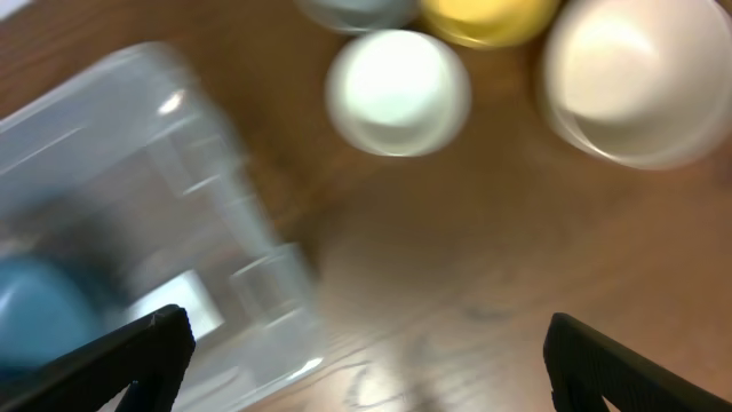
Q1. From the wrist camera's point of view, how high or low is the white bowl at (397,93) relative to the gripper's aim?
A1. up 0.6 in

Q2. right shift needed to reach the white bowl at (397,93)?
A2. yes

Q3. Depth estimate for the white bowl at (397,93), please.
A3. 15.4 in

